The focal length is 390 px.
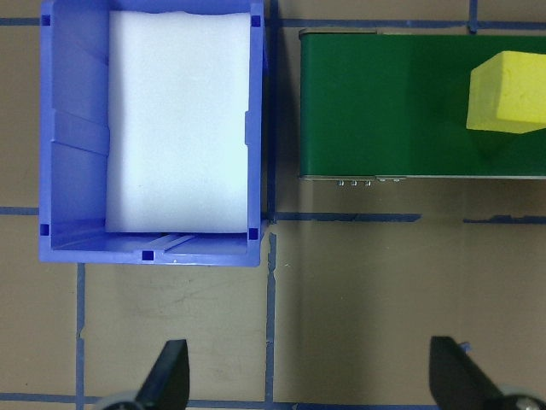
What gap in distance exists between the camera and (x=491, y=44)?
40.8cm

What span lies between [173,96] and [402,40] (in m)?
0.262

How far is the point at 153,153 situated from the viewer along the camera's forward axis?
0.468 metres

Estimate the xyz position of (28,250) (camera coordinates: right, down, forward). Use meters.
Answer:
(-0.315, 0.058, 0.501)

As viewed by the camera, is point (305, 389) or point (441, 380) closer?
point (441, 380)

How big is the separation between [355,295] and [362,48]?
28.8cm

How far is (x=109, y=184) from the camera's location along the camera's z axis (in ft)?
1.535

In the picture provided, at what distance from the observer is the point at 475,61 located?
410mm

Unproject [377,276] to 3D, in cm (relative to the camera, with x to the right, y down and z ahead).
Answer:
(12.5, 8.8, 49.0)

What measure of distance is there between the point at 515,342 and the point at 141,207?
1.600 feet

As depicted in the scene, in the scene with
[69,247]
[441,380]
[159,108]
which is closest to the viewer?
[441,380]

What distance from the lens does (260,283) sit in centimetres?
49.4

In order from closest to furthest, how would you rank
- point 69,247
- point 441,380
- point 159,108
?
point 441,380
point 69,247
point 159,108

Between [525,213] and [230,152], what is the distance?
1.201 ft

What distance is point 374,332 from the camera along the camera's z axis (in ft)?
1.615

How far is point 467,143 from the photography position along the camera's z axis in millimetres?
412

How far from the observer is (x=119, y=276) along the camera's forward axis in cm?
49.9

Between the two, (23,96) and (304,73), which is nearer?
(304,73)

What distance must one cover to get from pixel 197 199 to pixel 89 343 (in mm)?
237

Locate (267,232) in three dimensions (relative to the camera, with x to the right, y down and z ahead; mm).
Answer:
(-11, 34, 492)

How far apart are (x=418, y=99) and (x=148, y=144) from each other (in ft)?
1.011

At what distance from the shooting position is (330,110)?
0.414 metres

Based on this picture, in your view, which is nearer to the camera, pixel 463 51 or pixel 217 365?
pixel 463 51
